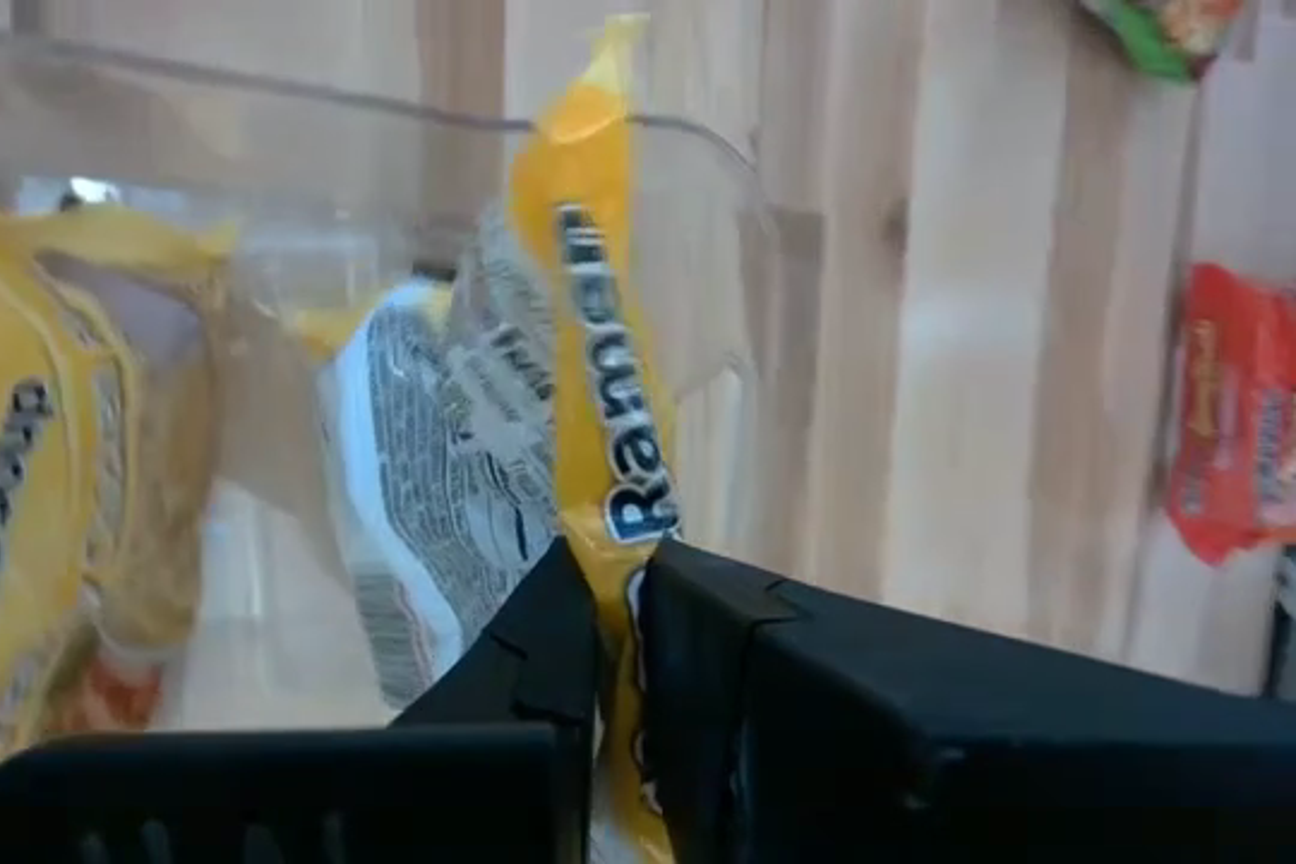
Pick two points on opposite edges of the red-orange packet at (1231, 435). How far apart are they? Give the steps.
True size: about 13.7 cm
Edge pixels: (1231, 272), (1231, 553)
Size in pixels = 553 - 272 = 281 px
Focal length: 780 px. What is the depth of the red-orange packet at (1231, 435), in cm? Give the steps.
Distance = focal length * true size / size in pixels = 780 * 13.7 / 281 = 38.0 cm
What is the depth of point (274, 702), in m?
0.252
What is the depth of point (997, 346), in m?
0.344
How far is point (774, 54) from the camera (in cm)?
28.3
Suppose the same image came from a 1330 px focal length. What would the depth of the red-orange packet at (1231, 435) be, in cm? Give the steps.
Distance = focal length * true size / size in pixels = 1330 * 13.7 / 281 = 64.8 cm
